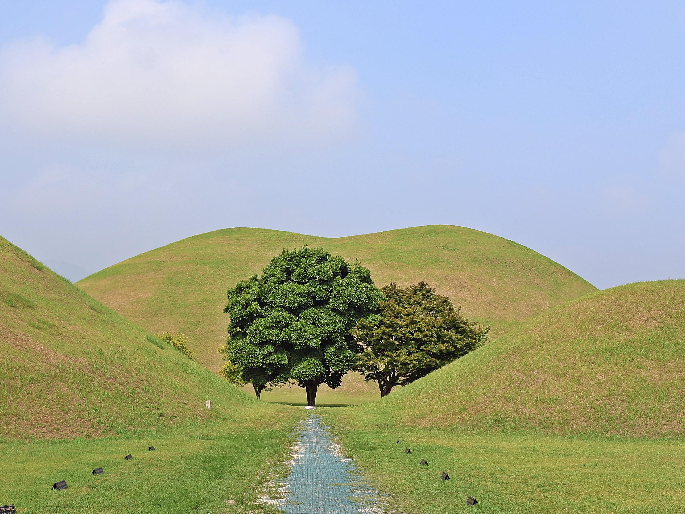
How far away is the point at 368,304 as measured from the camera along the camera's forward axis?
221 ft

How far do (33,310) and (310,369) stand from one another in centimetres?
2644

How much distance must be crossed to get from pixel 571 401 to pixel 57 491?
94.4 feet

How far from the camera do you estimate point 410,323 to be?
206 ft

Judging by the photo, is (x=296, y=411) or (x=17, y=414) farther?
(x=296, y=411)

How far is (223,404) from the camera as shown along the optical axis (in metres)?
44.4

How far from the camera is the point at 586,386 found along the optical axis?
122 feet

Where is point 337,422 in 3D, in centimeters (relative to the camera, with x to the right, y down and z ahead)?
(-30, 1074, 4018)

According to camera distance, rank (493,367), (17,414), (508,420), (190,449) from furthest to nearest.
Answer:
(493,367) → (508,420) → (17,414) → (190,449)

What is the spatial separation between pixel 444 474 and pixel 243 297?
51.4 metres

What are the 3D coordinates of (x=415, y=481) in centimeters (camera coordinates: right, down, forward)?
(213, 651, 1786)

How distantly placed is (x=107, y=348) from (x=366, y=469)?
27621mm

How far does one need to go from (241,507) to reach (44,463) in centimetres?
1133

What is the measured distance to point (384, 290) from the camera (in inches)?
2859

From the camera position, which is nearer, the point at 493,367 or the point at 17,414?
the point at 17,414

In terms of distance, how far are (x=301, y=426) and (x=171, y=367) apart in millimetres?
13141

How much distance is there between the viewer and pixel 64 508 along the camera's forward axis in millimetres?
14124

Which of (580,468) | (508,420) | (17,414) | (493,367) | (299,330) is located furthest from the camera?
(299,330)

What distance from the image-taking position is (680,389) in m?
35.3

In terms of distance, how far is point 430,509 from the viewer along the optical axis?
14.0m

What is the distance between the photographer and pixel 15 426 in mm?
29134

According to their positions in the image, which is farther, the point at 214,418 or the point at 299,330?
the point at 299,330

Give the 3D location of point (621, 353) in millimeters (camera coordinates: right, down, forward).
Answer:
(18294, 6314, 40086)
